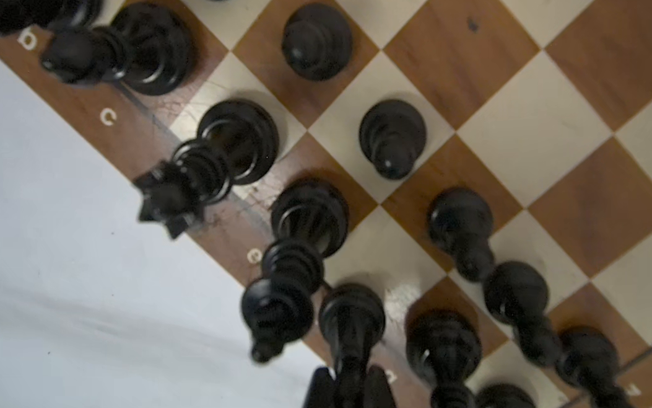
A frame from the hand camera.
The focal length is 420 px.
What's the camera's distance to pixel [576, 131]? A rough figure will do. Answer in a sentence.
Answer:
It's 0.09 m away.
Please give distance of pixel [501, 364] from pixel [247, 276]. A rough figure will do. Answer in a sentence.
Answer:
They're about 0.07 m apart.
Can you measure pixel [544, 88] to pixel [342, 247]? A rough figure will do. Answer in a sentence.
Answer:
I'd say 0.06 m.
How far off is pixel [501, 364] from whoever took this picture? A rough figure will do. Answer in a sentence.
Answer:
I'd say 0.12 m.
